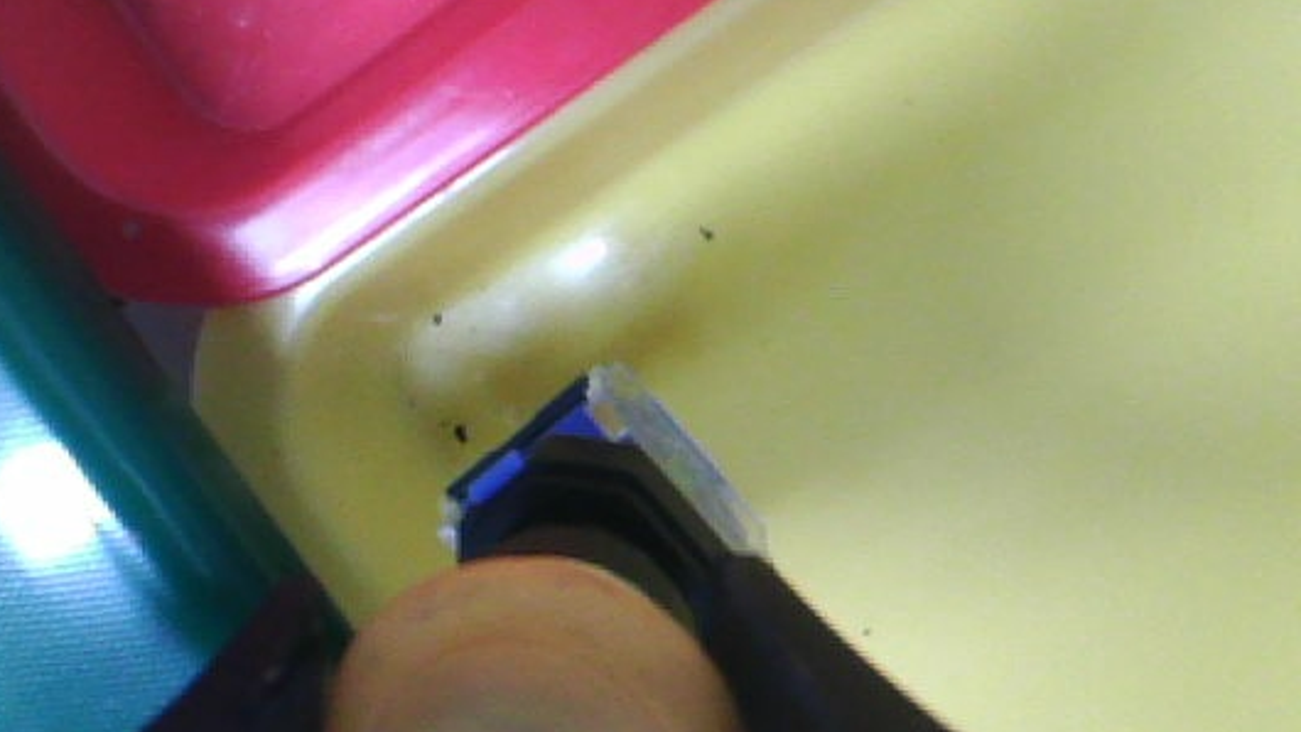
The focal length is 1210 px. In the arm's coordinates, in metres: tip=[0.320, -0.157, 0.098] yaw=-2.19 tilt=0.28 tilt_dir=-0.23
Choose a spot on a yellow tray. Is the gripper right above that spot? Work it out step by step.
Yellow tray: pixel (938, 219)
Spot straight below the gripper: (539, 664)
Offset right in the picture ≈ 0.055 m
Offset up in the picture ≈ 0.040 m
Picture right, in the arm's axes = (cos(yaw), sin(yaw)) = (cos(-2.19), sin(-2.19)) = (-0.580, -0.814)
Picture up, in the arm's axes = (-sin(yaw), cos(yaw)) = (0.814, -0.580)
Move = offset right × picture right + offset up × picture up = 0.055 × (-0.580, -0.814) + 0.040 × (0.814, -0.580) = (0.001, -0.068) m
New position = tip + move = (0.320, -0.157) + (0.001, -0.068) = (0.321, -0.225) m
Length of the move = √(0.001² + (-0.068)²) = 0.068 m
Lined up (within 0.02 m)? 0.068 ≥ 0.02, so no
